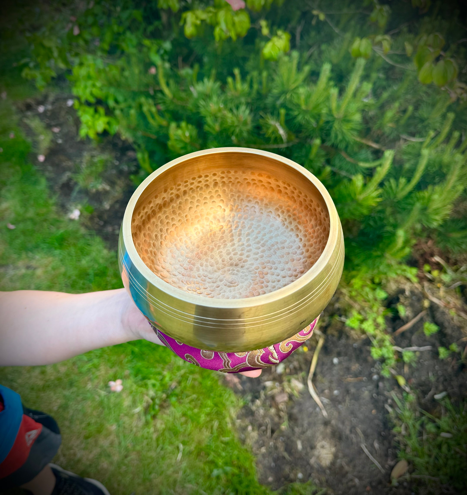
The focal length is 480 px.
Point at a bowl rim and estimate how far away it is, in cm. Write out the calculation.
Pixel: (239, 301)
Edges: (123, 240), (337, 235)
Apparent size = sqrt((337 - 123)^2 + (240 - 235)^2) = 214 px
True size: about 15.7 cm
Depth = focal length * true size / apparent size = 480 * 15.7 / 214 = 35.2 cm
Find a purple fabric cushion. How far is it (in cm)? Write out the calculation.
Pixel: (237, 358)
Edges: (171, 350), (311, 334)
Apparent size = sqrt((311 - 171)^2 + (350 - 334)^2) = 141 px
True size: about 12.0 cm
Depth = focal length * true size / apparent size = 480 * 12.0 / 141 = 40.9 cm
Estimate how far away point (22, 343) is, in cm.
48.6
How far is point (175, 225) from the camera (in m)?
0.456
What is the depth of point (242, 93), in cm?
56.4
